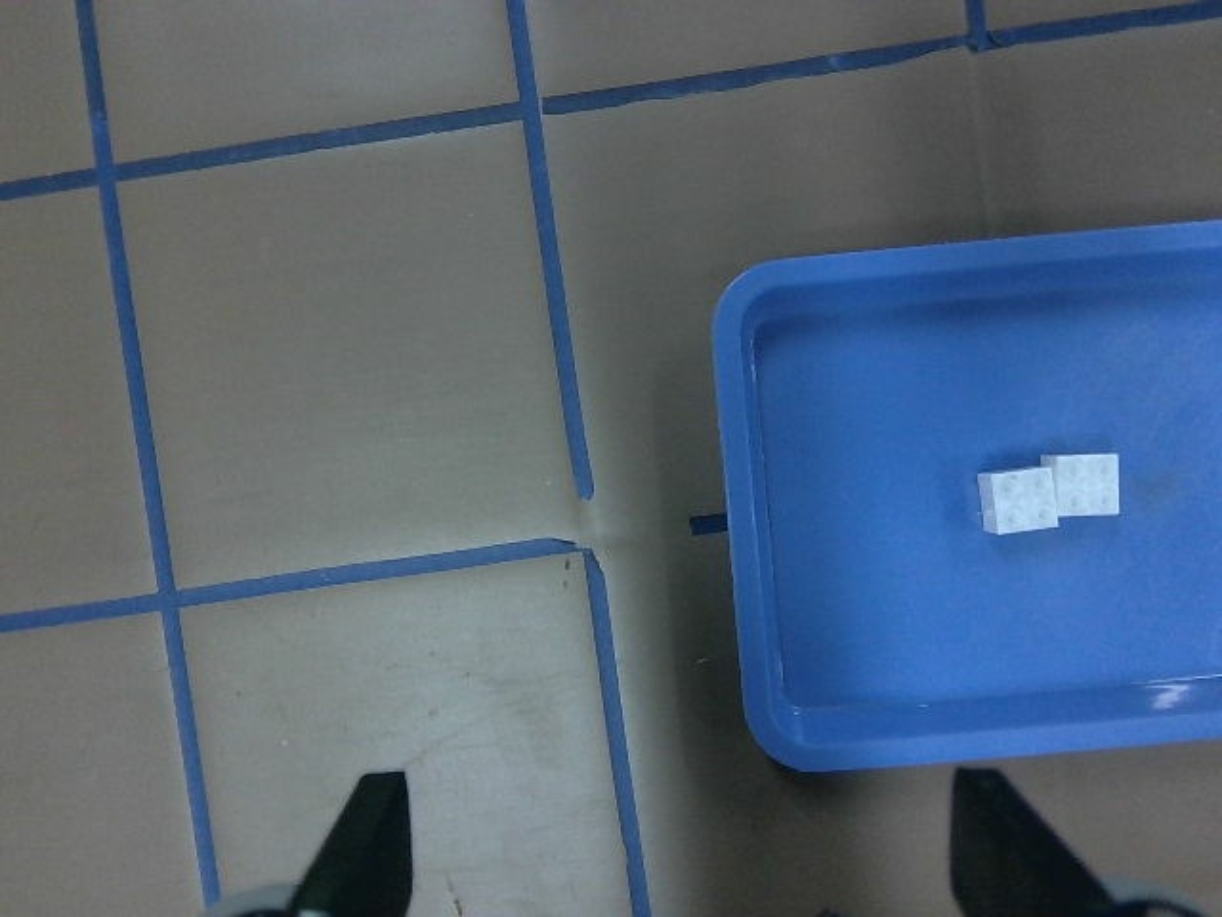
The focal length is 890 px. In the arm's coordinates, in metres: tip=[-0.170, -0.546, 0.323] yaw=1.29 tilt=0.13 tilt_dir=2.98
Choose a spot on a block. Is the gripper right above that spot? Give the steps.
Block: pixel (1016, 497)
Spot straight below the gripper: (654, 577)
Error right in the image ≈ 0.190 m
Error up in the image ≈ 0.040 m
Image right, in the arm's axes = (cos(yaw), sin(yaw)) = (cos(1.29), sin(1.29)) = (0.277, 0.961)
Image up, in the arm's axes = (-sin(yaw), cos(yaw)) = (-0.961, 0.277)
Move = error right * image right + error up * image up = 0.190 * (0.277, 0.961) + 0.040 * (-0.961, 0.277) = (0.014, 0.194) m
New position = tip + move = (-0.170, -0.546) + (0.014, 0.194) = (-0.156, -0.352) m
Length of the move = sqrt(0.014^2 + 0.194^2) = 0.195 m
Lined up (within 0.02 m)? 0.195 >= 0.02, so no
